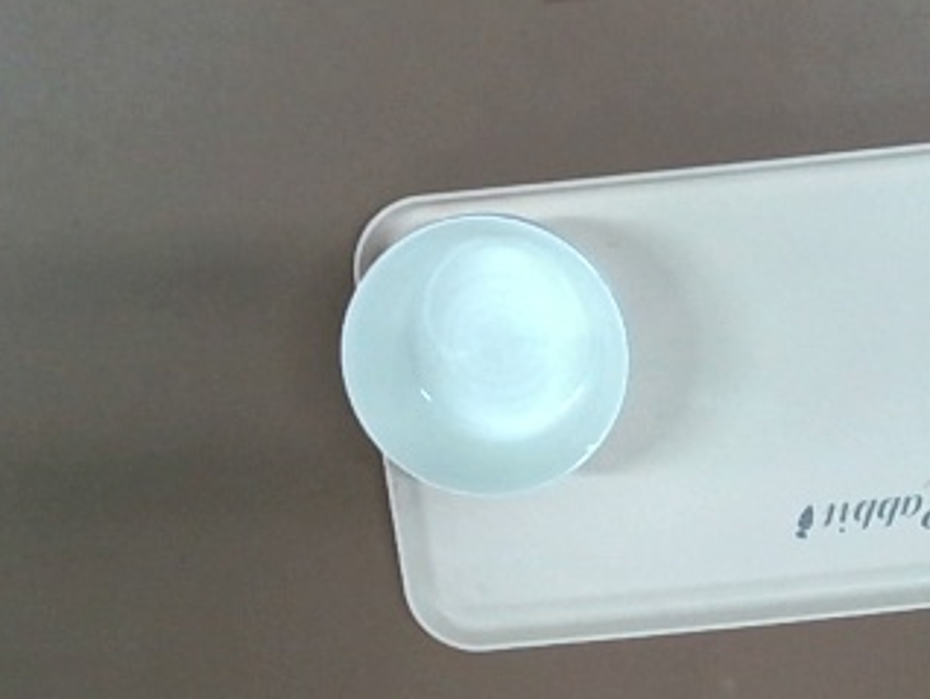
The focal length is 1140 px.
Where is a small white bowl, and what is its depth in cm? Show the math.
Position in the image: (484, 326)
Edges: (343, 353), (627, 353)
Size in pixels = 627 - 343 = 284 px
True size ≈ 11.8 cm
Distance from the camera = focal length · true size / size in pixels = 1140 · 11.8 / 284 = 47.4 cm
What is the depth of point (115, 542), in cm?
54.9
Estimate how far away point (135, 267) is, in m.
0.521
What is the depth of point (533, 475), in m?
0.487
